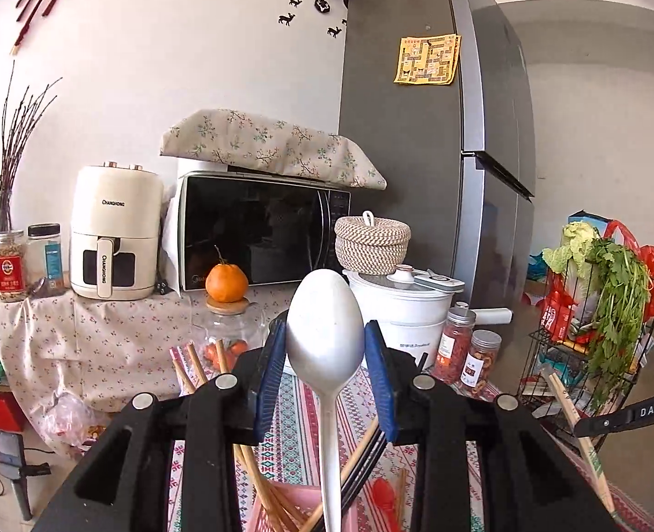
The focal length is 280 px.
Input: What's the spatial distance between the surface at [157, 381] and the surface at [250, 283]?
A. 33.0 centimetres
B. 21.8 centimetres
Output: A
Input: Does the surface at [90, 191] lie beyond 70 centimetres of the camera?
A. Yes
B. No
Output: B
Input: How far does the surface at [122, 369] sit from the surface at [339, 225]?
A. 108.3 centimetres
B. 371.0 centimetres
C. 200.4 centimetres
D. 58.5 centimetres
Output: D
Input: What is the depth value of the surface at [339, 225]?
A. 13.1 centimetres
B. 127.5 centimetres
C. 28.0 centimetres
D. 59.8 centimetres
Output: D
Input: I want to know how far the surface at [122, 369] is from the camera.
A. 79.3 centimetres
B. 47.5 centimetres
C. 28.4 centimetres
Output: B
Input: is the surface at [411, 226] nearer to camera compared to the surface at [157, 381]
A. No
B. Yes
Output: A
